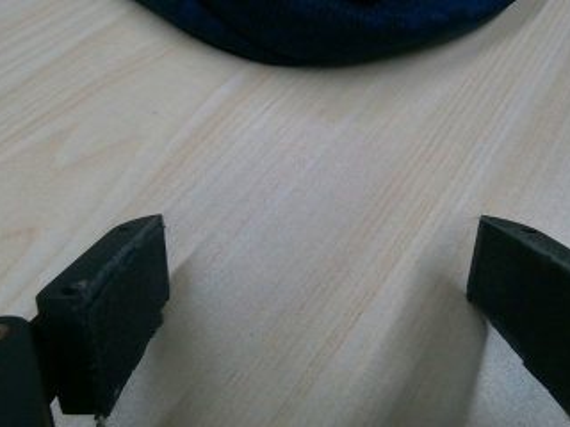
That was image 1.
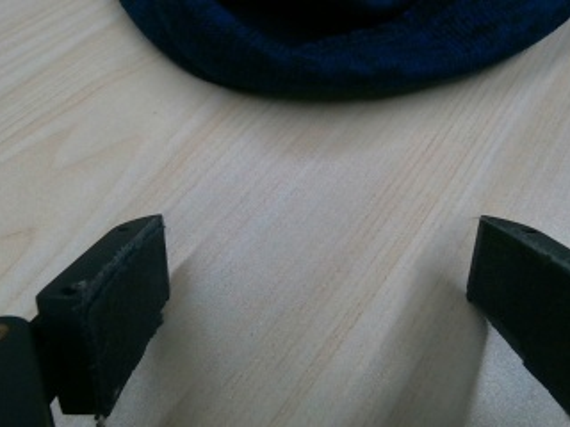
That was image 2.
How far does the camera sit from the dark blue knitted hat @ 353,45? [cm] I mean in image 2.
Looks like 13.9 cm.
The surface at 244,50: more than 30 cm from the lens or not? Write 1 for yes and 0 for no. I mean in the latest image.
0
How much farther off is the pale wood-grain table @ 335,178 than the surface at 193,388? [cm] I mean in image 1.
Just about 2.9 cm.
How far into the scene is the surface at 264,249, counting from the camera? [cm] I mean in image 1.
Roughly 11.0 cm from the viewpoint.
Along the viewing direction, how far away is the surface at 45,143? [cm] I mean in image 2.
12.7 cm from the camera.
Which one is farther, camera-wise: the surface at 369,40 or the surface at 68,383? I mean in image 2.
That would be the surface at 369,40.
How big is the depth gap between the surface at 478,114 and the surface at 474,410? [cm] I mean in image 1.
by 4.4 cm
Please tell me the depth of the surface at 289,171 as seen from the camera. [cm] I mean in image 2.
Roughly 12.3 cm from the viewpoint.
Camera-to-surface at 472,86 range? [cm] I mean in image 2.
14.2 cm or so.
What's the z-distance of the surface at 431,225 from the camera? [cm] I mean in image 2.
Somewhere near 11.4 cm.
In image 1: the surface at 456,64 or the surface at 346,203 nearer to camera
The surface at 346,203, by the look of it.
